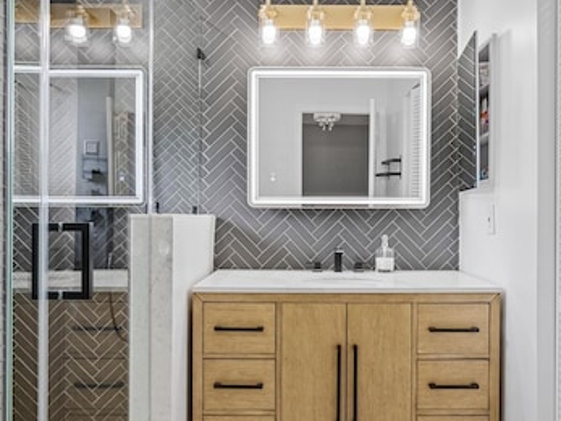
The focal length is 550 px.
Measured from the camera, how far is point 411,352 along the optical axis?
2160 millimetres

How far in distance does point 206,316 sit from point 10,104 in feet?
4.04

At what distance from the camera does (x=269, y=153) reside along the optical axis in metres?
2.83

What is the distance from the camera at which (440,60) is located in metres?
2.84

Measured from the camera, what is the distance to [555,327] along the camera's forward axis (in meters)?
1.75

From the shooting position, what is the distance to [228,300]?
7.23ft

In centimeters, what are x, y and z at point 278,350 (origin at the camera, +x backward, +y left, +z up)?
(-219, 0, -55)

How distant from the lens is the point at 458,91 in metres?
2.76

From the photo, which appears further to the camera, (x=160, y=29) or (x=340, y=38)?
(x=340, y=38)

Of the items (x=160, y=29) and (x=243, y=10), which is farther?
(x=243, y=10)

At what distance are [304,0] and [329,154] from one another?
2.65ft

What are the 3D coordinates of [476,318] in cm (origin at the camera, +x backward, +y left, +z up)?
(-214, -77, -42)

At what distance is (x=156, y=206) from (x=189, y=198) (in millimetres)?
522

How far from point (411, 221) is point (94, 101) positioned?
5.71ft

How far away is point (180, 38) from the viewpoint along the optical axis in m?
2.43

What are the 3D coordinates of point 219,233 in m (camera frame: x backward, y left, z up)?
(-2.88, 0.31, -0.12)

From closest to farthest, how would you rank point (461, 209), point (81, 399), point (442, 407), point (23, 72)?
point (23, 72)
point (81, 399)
point (442, 407)
point (461, 209)

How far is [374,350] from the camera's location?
217 centimetres

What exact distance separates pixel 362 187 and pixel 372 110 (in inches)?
15.3

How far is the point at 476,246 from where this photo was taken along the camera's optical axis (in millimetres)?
2521

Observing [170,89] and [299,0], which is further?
[299,0]

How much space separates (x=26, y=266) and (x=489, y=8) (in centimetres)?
203

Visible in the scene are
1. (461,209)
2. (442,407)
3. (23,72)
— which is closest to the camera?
(23,72)
